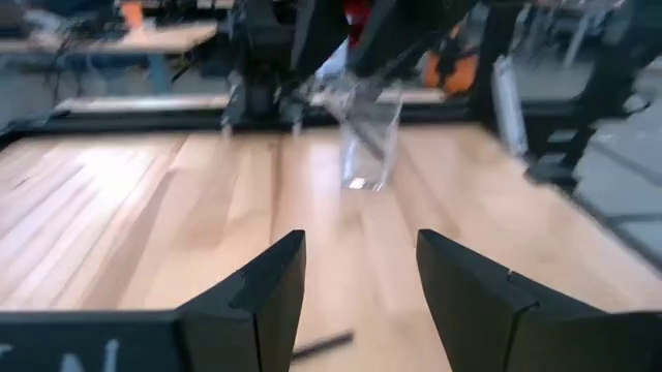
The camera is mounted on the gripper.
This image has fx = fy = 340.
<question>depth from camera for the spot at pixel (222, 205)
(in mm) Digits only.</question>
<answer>364</answer>
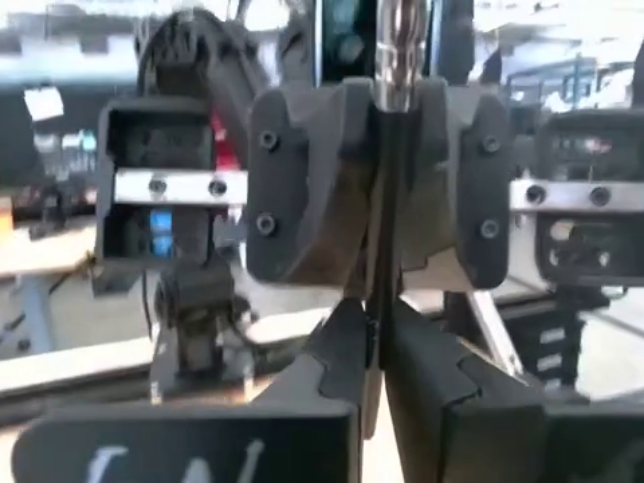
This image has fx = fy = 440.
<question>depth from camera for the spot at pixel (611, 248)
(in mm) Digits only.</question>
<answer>135</answer>
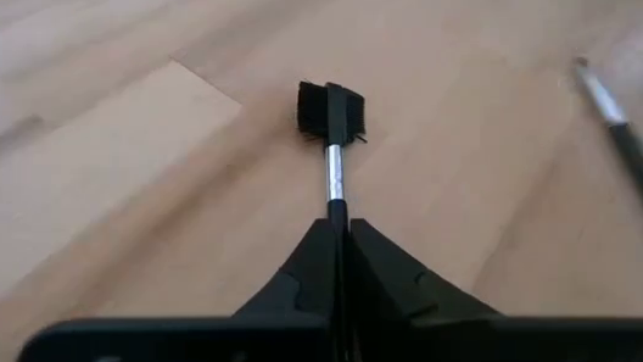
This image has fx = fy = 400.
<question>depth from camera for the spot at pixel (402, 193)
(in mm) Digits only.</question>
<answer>120</answer>
